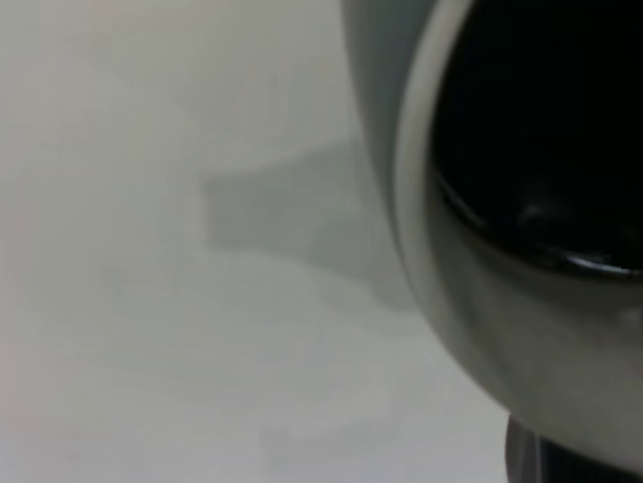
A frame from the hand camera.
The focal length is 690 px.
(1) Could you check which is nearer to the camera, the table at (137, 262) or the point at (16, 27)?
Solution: The closer one is the point at (16, 27).
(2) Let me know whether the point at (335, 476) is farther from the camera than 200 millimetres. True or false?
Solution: True.
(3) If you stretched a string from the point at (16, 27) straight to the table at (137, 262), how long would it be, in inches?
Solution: The distance is about 2.9 inches.
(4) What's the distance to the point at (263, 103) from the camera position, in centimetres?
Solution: It's roughly 18.1 centimetres from the lens.
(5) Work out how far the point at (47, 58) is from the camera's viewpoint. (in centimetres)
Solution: Around 18.1 centimetres.
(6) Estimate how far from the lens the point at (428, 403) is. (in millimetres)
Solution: About 238 millimetres from the camera.
